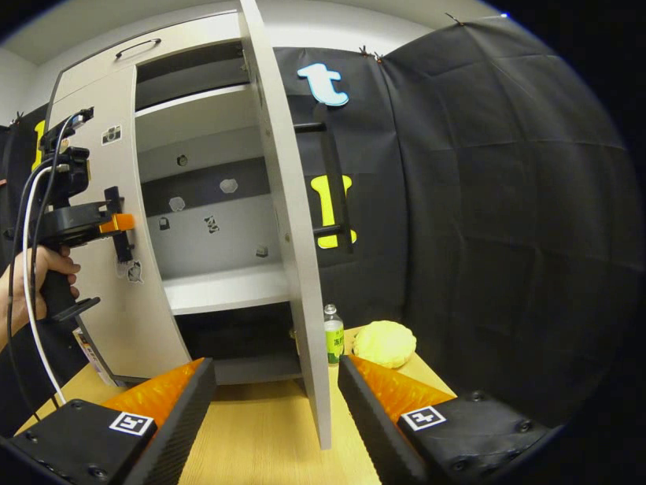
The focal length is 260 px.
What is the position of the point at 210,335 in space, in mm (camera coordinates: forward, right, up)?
(607, -303, -295)

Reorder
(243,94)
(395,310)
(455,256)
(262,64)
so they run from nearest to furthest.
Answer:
(262,64)
(243,94)
(455,256)
(395,310)

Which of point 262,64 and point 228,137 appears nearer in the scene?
point 262,64

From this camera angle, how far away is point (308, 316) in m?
0.176

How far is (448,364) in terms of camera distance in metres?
0.846

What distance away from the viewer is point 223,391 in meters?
0.506

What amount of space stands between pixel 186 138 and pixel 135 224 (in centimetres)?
38.1

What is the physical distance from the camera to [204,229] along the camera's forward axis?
638mm

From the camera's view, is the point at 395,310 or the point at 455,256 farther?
the point at 395,310

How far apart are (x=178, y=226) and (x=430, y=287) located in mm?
940

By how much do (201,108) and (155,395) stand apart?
1.809 feet

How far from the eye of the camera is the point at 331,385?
557mm

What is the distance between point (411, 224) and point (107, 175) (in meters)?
1.015

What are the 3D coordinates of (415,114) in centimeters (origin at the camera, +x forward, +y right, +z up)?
(87.5, 41.0, 58.9)

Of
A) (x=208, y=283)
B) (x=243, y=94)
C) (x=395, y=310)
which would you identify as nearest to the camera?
(x=243, y=94)

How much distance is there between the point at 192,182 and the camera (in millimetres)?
607

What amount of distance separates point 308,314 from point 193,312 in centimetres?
36.6

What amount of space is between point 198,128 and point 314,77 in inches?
25.15

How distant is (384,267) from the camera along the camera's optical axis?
101.8 cm

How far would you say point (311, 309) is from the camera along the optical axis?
0.577 ft

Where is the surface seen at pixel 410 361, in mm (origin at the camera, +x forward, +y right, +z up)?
(578, 249, -350)

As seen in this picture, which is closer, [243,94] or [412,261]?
[243,94]

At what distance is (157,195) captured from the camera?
0.589m
